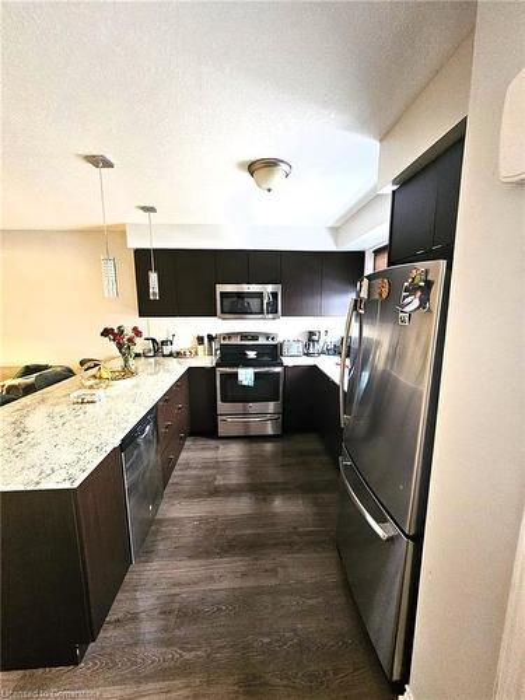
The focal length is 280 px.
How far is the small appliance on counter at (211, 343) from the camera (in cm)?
368.8
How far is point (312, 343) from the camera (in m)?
3.746
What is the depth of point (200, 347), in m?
3.723
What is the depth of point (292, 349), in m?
3.648
